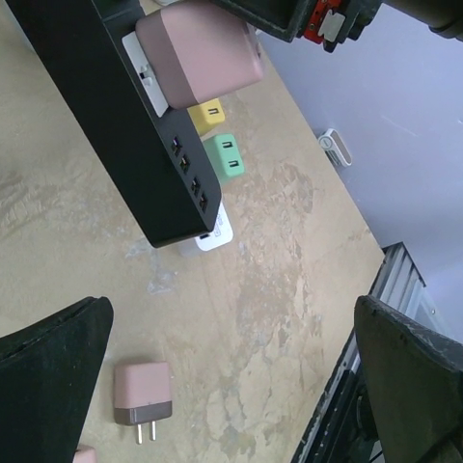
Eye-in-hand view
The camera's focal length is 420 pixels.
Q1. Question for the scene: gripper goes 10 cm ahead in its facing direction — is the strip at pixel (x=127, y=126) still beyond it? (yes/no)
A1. No

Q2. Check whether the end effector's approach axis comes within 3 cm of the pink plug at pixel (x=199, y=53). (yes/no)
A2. No

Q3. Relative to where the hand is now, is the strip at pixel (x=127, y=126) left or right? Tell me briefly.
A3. Left for the strip at pixel (x=127, y=126).

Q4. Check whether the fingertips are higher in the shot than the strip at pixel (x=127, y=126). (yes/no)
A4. No.

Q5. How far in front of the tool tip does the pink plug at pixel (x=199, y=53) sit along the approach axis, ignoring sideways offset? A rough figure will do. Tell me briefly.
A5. Around 9 cm to go.

